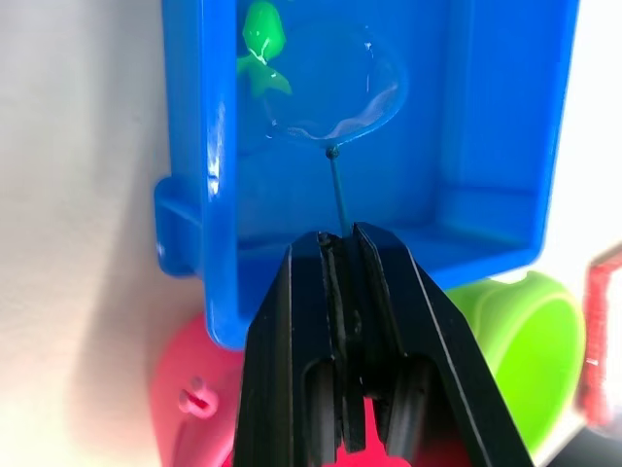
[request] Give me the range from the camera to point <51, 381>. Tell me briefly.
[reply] From where the picture was taken, point <51, 381> is about 161 millimeters away.
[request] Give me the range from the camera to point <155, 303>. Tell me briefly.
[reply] From where the picture was taken, point <155, 303> is about 175 millimeters away.
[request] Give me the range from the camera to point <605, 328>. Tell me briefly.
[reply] From where the picture was taken, point <605, 328> is about 449 millimeters away.
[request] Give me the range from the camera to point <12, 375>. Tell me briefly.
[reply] From where the picture was taken, point <12, 375> is about 153 millimeters away.
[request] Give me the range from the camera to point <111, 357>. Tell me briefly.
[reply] From where the picture was taken, point <111, 357> is about 171 millimeters away.
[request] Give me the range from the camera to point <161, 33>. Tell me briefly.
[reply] From where the picture was taken, point <161, 33> is about 153 millimeters away.
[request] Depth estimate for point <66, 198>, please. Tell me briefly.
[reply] The camera sees point <66, 198> at a depth of 151 millimeters.
